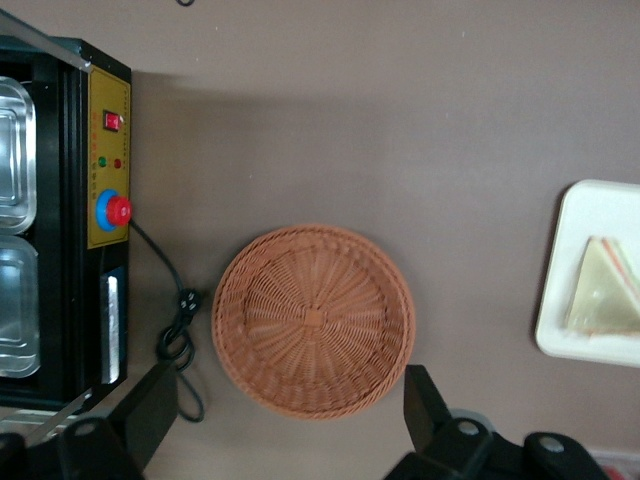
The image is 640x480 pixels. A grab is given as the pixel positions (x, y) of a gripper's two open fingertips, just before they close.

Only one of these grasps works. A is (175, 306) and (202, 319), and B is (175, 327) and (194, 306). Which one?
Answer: A

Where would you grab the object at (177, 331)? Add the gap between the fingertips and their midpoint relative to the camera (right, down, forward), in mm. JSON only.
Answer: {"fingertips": [[169, 316], [195, 328]], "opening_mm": 47, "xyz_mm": [-224, 124, 619]}

